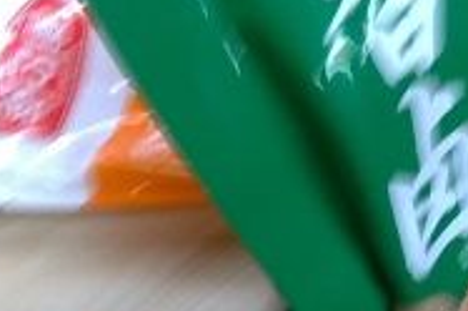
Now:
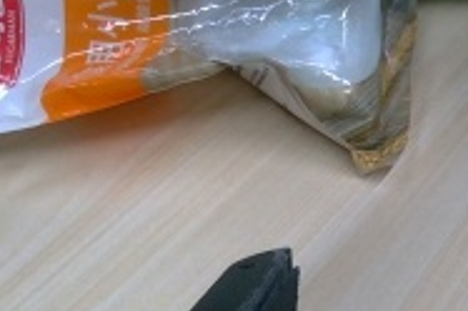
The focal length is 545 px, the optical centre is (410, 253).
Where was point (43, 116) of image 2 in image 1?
[85, 195]
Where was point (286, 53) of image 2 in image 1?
hidden
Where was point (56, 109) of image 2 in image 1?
[103, 187]
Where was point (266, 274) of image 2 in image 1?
on the gripper
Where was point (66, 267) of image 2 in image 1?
out of view
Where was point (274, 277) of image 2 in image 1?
on the gripper
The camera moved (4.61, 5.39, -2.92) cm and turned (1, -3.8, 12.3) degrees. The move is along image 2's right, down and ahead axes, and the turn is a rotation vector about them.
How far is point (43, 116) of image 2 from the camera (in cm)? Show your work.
Same point in image 1: (85, 195)
Lens distortion: small
Corrected for the turn = (85, 195) rotated by (-1, 3.8, -12.3) degrees = (129, 271)
Disparity in y = 271 - 116 = 155 px
Pixels from centre = 271 - 253 = 18 px
Depth = (focal length * move down - pixels from centre * move ahead) / disparity = (545 * 5.39 - 18 * (-2.92)) / 155 = (2937.55 - (-52.56)) / 155 = 2990.11 / 155 = 19.3 cm
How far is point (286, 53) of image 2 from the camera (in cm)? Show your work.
Same point in image 1: hidden, so can't triangulate
Estimated depth: about 20.6 cm
